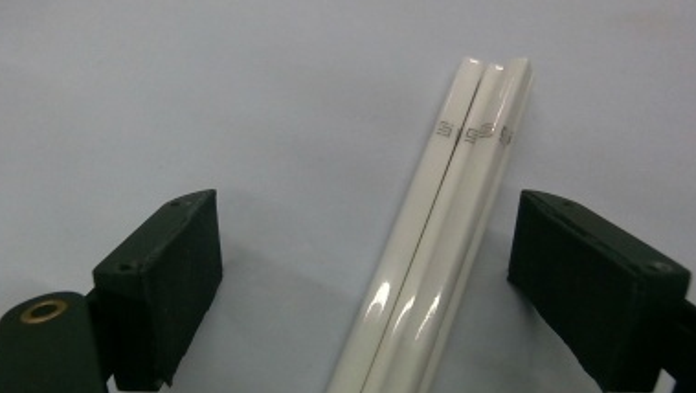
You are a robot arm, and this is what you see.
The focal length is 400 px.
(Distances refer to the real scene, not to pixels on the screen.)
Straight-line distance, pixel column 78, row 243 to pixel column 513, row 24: 16.0 centimetres.
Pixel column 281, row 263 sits 10.4 centimetres from the camera.
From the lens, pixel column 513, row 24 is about 14.9 centimetres away.
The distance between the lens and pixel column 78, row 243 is 10.4 centimetres.
